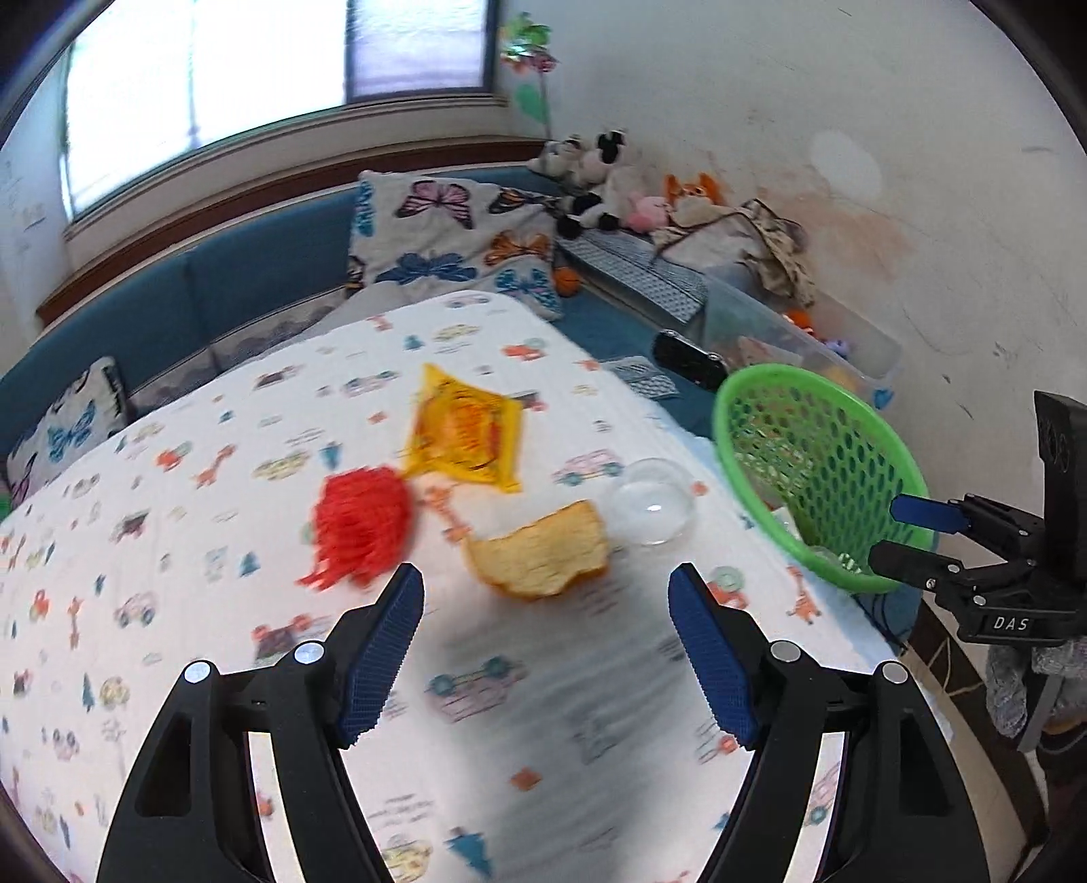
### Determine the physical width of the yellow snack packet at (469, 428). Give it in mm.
Around 79 mm across.

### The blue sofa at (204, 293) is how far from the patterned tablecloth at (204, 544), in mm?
It's about 984 mm.

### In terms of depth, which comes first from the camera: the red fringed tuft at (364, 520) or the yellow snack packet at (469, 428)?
The red fringed tuft, by the look of it.

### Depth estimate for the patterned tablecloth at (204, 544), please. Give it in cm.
Depth: 23.3 cm.

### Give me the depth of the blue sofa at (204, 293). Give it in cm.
77.1 cm.

